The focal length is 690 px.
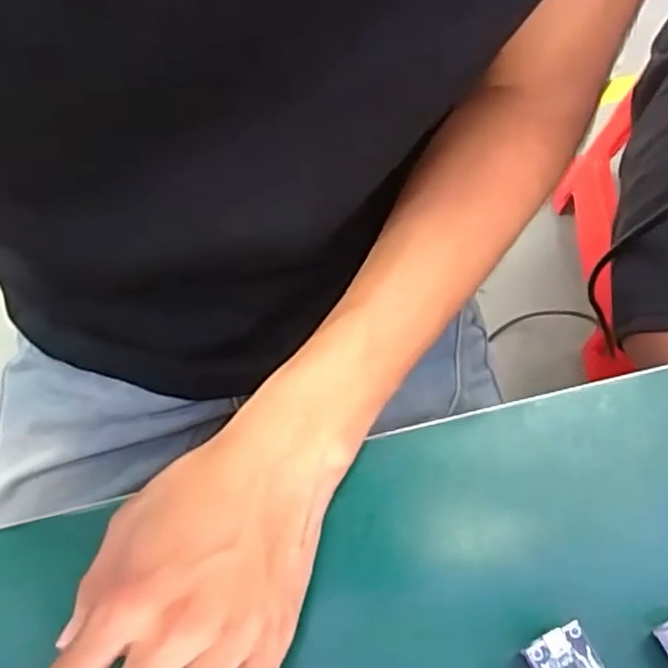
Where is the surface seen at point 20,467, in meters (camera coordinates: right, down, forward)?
(-0.225, 0.099, 0.526)

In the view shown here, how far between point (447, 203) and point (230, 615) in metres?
0.210

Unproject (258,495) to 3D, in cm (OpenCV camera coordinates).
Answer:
(-3.0, 6.8, 29.0)

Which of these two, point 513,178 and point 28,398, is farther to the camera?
point 28,398

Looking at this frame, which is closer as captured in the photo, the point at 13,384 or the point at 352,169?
the point at 352,169

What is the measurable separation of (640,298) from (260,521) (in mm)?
306

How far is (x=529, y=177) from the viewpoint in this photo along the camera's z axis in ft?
1.114

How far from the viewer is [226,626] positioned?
0.272m

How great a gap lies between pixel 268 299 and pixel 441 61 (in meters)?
0.188

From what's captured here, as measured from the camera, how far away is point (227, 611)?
0.273m

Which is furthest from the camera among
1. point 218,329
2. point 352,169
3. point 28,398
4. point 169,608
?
point 28,398

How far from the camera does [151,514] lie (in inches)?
11.48

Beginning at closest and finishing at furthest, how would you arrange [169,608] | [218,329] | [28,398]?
[169,608] → [218,329] → [28,398]

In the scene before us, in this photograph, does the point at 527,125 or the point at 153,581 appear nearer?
the point at 153,581

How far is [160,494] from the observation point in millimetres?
296

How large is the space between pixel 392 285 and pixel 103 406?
283 millimetres

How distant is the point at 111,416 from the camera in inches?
20.21

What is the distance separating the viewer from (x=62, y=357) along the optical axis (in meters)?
0.521

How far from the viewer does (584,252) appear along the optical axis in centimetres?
101.9

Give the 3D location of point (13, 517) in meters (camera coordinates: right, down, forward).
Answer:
(-0.228, 0.133, 0.517)

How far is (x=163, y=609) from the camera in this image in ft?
0.862

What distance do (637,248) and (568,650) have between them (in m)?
0.293

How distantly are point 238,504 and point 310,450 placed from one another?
0.038m
